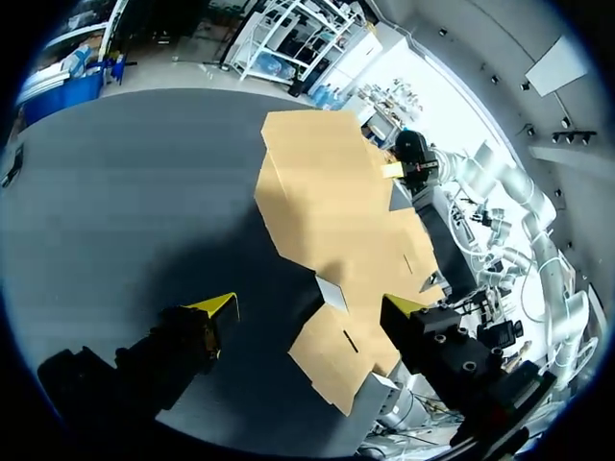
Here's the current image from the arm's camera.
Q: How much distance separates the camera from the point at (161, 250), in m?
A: about 0.163 m
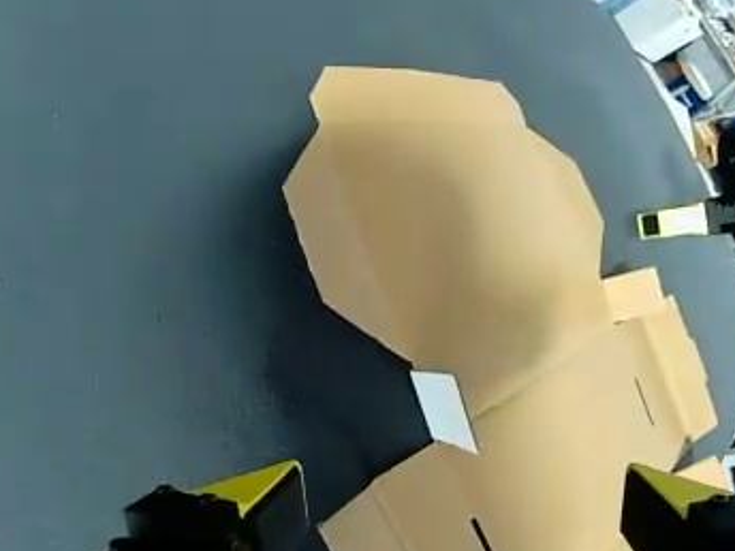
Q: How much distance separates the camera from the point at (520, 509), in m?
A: about 0.211 m
